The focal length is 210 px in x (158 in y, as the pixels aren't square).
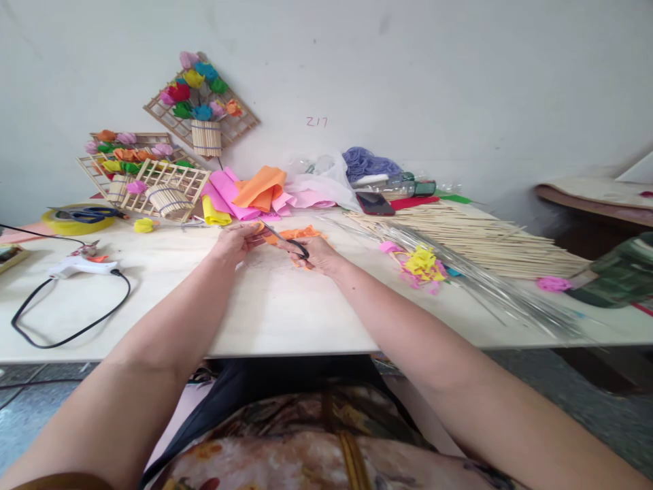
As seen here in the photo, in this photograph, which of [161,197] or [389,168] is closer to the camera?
[161,197]

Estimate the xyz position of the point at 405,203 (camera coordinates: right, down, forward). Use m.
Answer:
(0.214, -0.158, 0.676)

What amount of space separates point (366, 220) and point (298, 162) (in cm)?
33.9

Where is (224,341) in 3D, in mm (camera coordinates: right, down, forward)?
(-128, 163, 250)

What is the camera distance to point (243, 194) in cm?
50.6

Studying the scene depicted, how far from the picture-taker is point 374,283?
313 millimetres

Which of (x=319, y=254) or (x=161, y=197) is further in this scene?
(x=161, y=197)

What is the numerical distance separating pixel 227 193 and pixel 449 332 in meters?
0.588

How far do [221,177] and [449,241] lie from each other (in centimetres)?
62.3

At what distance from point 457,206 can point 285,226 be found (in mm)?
529

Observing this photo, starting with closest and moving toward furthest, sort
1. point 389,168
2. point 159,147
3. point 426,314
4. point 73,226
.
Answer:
point 426,314, point 73,226, point 159,147, point 389,168

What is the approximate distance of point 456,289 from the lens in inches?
16.19

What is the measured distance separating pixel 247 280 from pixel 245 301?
0.051 meters

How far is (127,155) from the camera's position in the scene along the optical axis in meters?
0.449

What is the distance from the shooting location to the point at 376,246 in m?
0.502

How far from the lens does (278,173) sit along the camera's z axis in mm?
619

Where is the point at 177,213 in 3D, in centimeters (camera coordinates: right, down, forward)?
(-37.0, -10.5, 46.4)

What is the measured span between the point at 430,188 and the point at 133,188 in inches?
31.30

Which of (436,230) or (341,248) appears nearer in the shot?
(341,248)

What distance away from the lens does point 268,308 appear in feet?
1.000

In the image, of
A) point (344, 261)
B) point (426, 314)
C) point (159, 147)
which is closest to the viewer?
point (426, 314)

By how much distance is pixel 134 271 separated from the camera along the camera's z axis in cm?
31.2

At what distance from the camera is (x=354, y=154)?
0.672 meters
